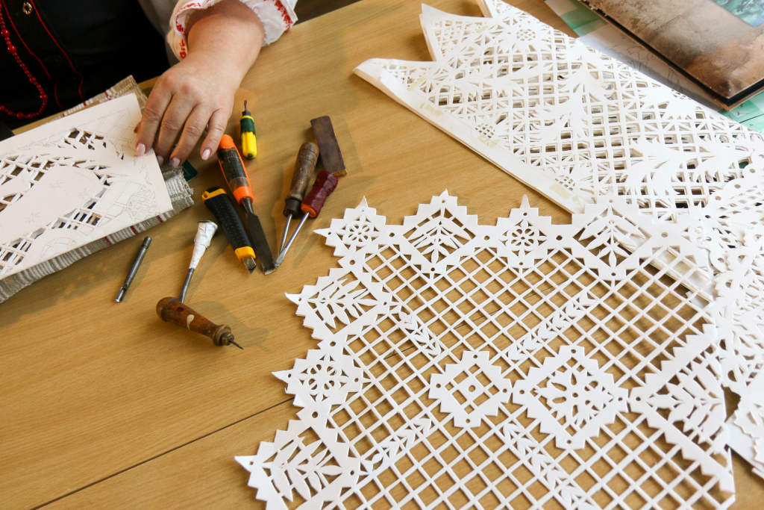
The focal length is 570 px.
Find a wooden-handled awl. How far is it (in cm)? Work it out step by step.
Position in the image: (193, 321)
Edges: (157, 303), (243, 347)
Apparent span = sqrt((243 - 157)^2 + (347 - 303)^2) = 97 px
Physical span: about 10.2 cm
Depth = focal length * physical span / apparent span = 570 * 10.2 / 97 = 59.9 cm
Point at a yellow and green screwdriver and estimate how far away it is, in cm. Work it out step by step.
Position in the image: (248, 134)
Edges: (245, 100), (251, 158)
Apparent span = sqrt((251 - 245)^2 + (158 - 100)^2) = 58 px
Physical span: about 7.5 cm
Depth = focal length * physical span / apparent span = 570 * 7.5 / 58 = 73.7 cm
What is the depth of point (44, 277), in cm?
67.4
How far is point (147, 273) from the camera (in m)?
0.669
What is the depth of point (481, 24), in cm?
76.7
